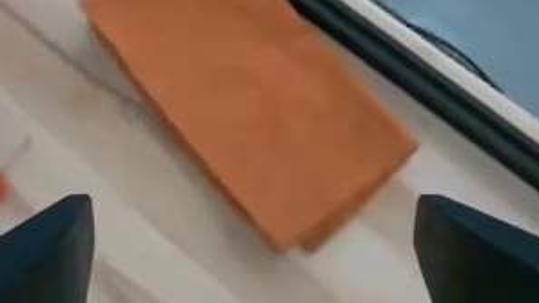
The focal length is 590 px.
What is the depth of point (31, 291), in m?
0.076
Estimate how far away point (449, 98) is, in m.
0.404
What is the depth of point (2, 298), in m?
0.068
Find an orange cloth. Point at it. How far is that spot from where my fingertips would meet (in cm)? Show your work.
Where the fingertips would meet: pixel (275, 222), depth: about 10.9 cm
Orange cloth: pixel (245, 84), depth: about 41.4 cm
Ahead = object depth - fingertip depth = 41.4 - 10.9 = 30.5 cm
Right of the fingertips: about 0.9 cm
Down from the fingertips: about -4.5 cm
Distance = sqrt(ahead^2 + right^2 + down^2) = sqrt(30.5^2 + 0.9^2 + (-4.5)^2) = 30.8 cm
